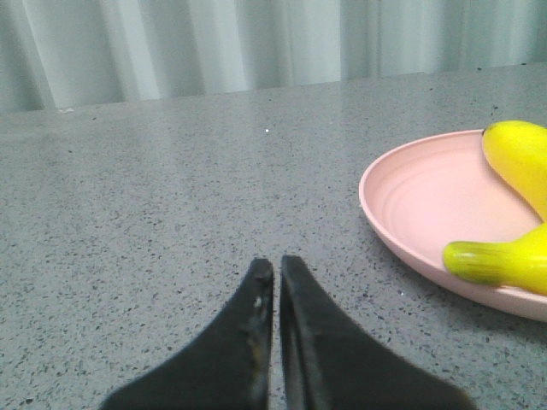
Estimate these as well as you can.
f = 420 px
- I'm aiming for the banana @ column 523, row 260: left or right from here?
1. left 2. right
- 2
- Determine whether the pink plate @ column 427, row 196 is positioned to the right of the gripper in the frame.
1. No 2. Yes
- 2
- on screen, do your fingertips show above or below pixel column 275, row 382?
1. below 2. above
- 2
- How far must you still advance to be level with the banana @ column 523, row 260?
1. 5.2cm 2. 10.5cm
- 1
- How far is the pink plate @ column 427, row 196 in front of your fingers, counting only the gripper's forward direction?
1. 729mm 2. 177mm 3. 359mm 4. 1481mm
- 2
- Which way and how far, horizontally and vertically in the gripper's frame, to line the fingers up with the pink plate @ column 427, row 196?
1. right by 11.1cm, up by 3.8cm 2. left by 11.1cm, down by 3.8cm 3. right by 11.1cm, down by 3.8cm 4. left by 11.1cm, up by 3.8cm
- 3
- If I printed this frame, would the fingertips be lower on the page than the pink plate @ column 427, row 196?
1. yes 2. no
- 1
